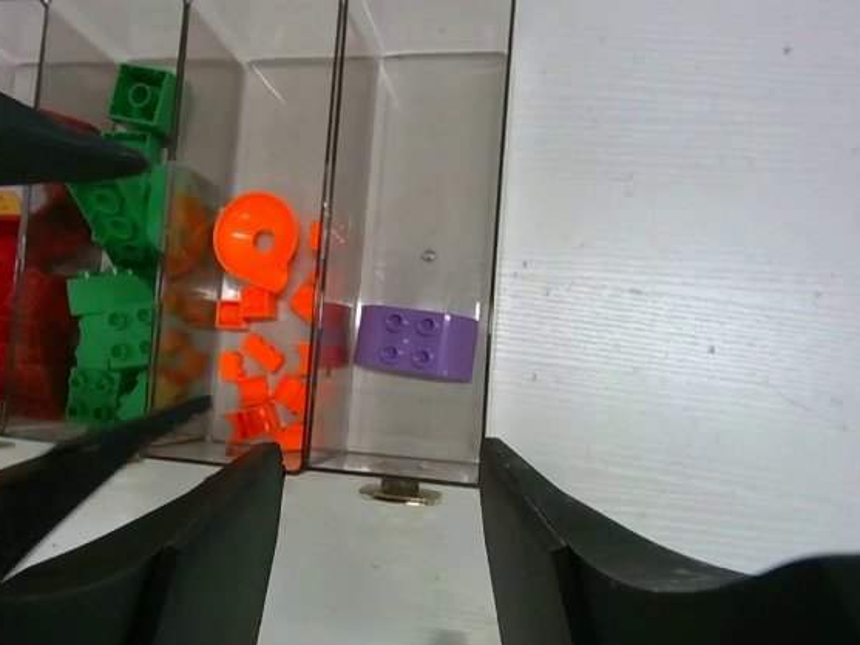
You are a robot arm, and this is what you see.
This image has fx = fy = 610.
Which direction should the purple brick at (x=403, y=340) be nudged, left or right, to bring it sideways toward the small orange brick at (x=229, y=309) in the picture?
left

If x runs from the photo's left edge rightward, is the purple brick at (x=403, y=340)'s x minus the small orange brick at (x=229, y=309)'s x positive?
yes

